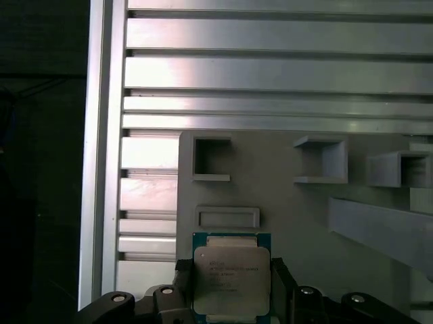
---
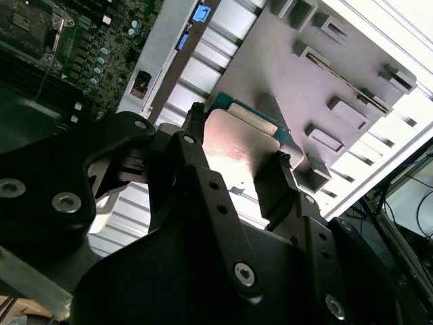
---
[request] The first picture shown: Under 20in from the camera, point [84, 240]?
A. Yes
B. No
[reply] A. Yes
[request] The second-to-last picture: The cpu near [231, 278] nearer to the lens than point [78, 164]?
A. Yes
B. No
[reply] A. Yes
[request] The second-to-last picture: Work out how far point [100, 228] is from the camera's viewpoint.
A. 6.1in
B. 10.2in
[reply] B. 10.2in
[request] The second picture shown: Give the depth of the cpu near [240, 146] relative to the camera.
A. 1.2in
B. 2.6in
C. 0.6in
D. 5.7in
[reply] D. 5.7in
